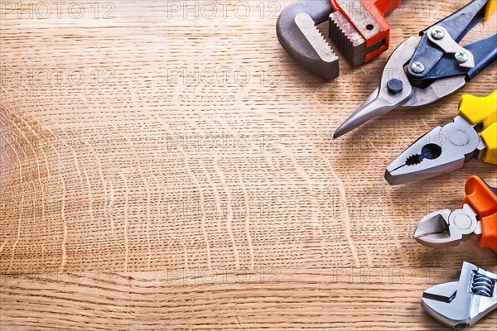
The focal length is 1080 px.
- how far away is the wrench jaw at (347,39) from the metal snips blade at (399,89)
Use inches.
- 2.5 inches
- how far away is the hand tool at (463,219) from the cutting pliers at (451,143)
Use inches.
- 2.6 inches
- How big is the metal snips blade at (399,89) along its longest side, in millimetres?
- 116 millimetres
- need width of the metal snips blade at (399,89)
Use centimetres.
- 4.0 centimetres
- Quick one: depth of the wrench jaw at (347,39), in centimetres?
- 90.8 centimetres
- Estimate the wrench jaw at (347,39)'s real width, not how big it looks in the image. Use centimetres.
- 2.2 centimetres
